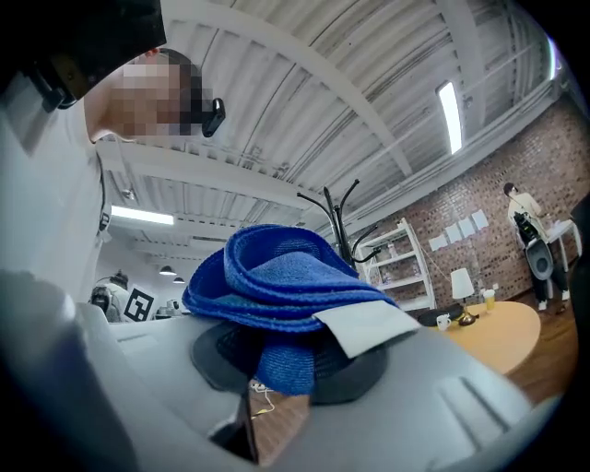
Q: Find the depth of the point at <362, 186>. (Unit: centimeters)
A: about 252.6 cm
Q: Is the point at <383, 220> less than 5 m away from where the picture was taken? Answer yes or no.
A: yes
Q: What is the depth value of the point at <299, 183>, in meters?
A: about 2.270 m
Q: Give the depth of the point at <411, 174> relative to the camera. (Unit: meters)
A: about 1.858 m
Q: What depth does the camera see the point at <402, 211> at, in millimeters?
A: about 2294 mm
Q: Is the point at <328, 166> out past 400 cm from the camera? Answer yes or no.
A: no
